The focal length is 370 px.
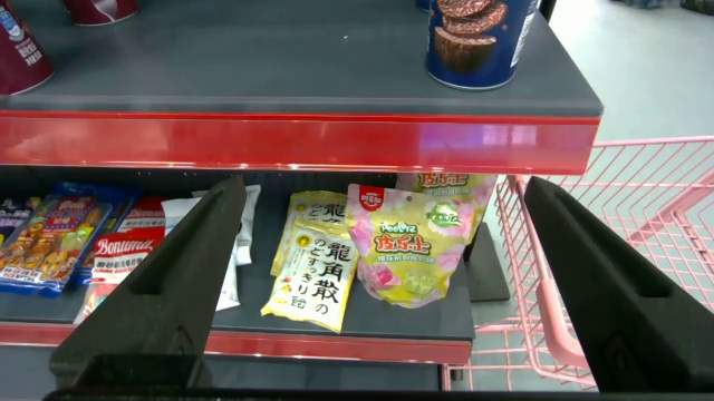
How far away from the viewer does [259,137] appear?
0.25 meters

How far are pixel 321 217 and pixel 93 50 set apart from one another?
0.44 metres

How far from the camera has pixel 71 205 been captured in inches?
27.40

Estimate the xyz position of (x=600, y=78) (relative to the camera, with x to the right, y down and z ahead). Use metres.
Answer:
(1.435, -0.737, 2.078)

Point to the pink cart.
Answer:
[625, 223]

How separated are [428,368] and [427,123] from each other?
0.79 m

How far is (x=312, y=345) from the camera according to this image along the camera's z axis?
56.9 cm

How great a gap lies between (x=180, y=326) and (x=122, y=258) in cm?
64.3

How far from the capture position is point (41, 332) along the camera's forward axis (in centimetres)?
61.3

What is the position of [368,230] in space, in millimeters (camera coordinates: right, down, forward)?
(17, 38, 509)

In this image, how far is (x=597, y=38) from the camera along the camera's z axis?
2.35 metres

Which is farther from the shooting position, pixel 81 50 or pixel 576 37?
pixel 576 37

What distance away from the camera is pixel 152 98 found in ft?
0.82

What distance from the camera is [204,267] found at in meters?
0.10

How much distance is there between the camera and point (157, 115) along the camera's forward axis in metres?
0.25

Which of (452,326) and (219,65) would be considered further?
(452,326)

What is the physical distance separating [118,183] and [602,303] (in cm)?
86.4

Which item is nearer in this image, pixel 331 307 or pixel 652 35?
pixel 331 307
